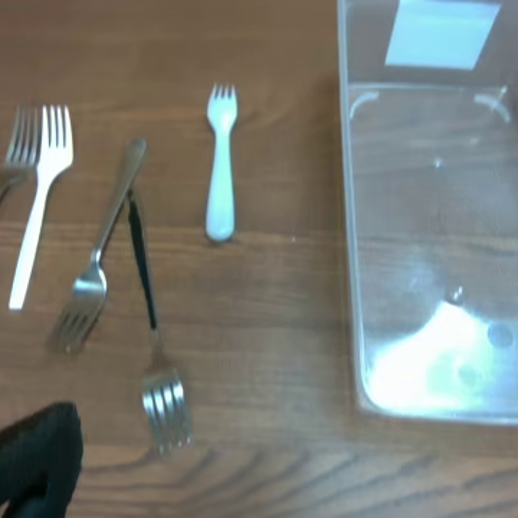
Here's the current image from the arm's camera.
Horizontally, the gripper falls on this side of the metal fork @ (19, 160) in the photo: right
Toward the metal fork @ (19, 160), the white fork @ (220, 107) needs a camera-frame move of 161mm to the left, 53mm down and 29mm back.
